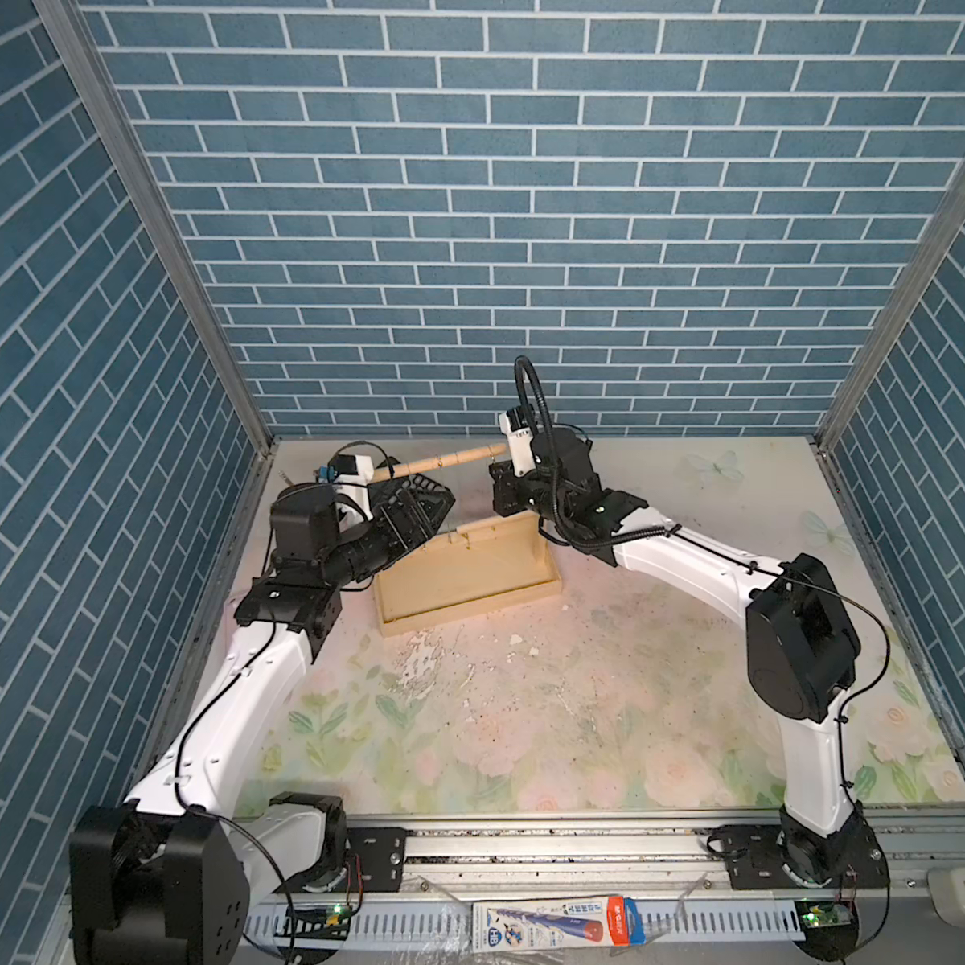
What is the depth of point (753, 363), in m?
1.129
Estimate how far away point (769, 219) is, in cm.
92.0
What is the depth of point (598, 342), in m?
1.084
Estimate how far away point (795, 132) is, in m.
0.822
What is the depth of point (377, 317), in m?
1.047
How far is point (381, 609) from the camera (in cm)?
95.8
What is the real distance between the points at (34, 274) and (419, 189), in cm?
49.4
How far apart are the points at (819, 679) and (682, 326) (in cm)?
70.5
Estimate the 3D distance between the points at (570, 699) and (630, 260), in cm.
70.1
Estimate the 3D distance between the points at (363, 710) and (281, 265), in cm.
72.2
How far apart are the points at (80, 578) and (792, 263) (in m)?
1.137
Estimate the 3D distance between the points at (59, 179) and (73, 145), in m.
0.063
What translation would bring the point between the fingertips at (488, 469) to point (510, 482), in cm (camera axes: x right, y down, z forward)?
3.5, 2.2, -9.5
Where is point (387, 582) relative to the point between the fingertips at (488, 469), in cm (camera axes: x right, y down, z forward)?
-18.0, 18.9, 11.7
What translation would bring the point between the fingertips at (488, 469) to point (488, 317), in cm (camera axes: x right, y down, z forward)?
-0.9, -27.5, 15.2
